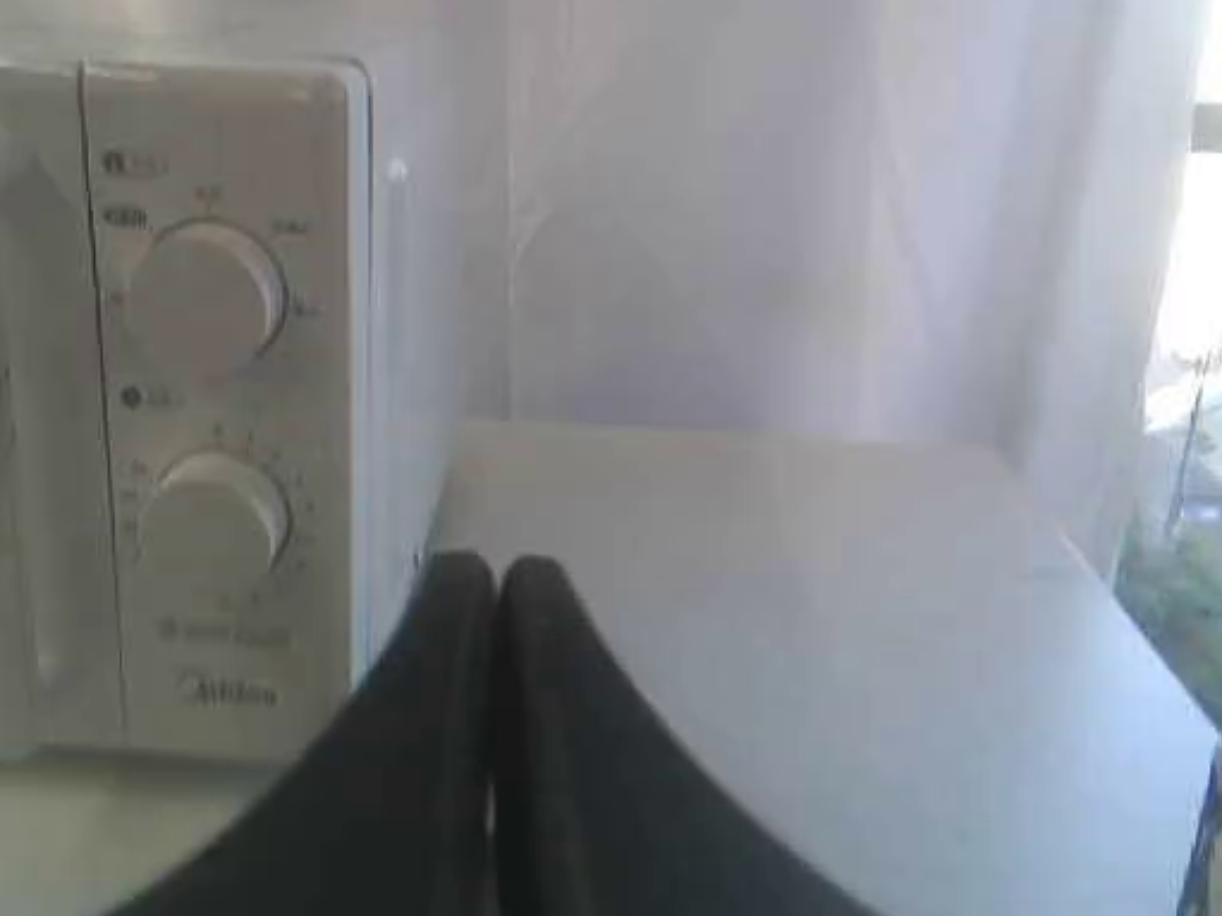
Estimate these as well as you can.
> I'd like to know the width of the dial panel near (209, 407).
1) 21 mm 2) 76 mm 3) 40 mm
2
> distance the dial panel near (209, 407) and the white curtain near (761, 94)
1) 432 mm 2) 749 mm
1
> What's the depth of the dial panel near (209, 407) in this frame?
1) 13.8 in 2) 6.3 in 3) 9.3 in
1
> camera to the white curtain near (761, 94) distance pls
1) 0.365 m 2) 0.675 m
2
